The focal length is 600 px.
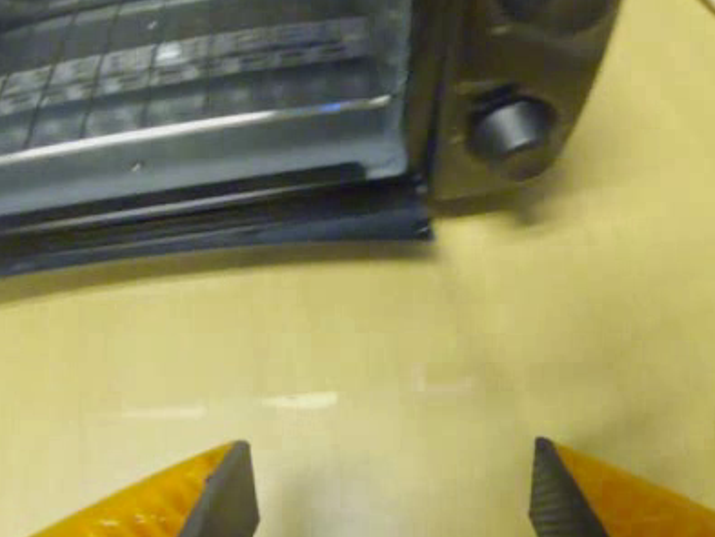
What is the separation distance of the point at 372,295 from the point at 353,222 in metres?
0.037

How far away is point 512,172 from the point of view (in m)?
0.230

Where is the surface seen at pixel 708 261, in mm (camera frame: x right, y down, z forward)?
(176, -1, 263)

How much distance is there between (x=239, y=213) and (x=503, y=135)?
0.362ft

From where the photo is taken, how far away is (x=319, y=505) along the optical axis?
8.08 inches

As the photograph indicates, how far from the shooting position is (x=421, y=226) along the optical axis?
0.251 meters

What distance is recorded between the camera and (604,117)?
321 mm

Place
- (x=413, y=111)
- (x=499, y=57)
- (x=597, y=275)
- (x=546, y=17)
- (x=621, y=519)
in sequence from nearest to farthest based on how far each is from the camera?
(x=621, y=519) → (x=546, y=17) → (x=499, y=57) → (x=413, y=111) → (x=597, y=275)

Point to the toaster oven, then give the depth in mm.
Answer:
[181, 20], 315 mm

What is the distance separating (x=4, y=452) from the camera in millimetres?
208

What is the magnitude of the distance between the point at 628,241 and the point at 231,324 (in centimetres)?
19.3

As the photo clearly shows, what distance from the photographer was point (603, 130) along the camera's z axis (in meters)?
0.315

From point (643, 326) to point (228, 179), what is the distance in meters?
0.197

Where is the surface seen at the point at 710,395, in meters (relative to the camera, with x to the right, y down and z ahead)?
(0.153, 0.068, 0.225)

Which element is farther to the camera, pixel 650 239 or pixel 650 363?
pixel 650 239

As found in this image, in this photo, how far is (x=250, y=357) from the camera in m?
0.237

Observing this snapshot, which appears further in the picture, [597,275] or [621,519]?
[597,275]

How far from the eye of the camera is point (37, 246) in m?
0.233
